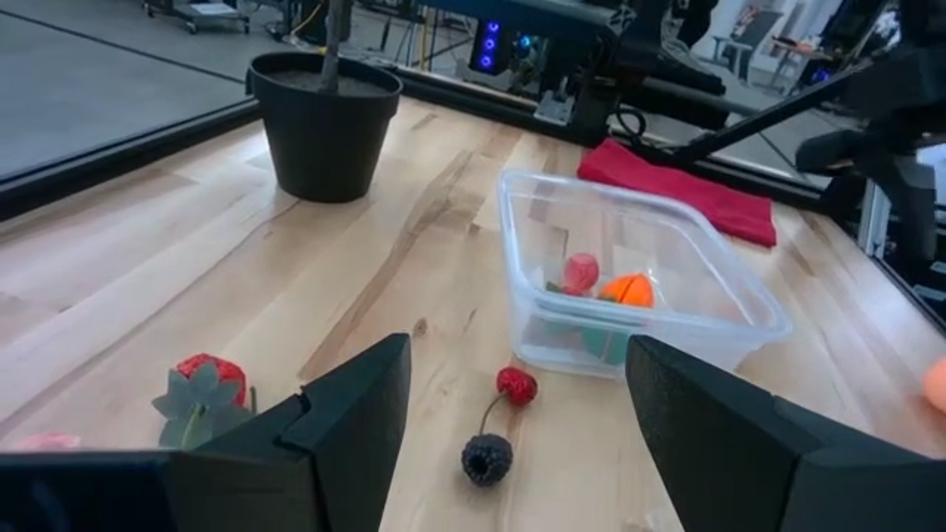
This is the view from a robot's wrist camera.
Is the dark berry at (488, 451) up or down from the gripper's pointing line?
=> down
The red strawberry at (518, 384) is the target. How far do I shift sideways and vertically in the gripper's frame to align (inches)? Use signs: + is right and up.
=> [0.5, -3.8]
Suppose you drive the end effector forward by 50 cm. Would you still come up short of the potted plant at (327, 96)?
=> no
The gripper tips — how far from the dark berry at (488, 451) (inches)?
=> 5.2
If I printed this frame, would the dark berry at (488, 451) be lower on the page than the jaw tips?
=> yes
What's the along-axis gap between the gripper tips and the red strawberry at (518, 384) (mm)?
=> 134
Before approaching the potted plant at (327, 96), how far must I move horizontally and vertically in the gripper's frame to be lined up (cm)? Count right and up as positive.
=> [-12.0, 5.7]
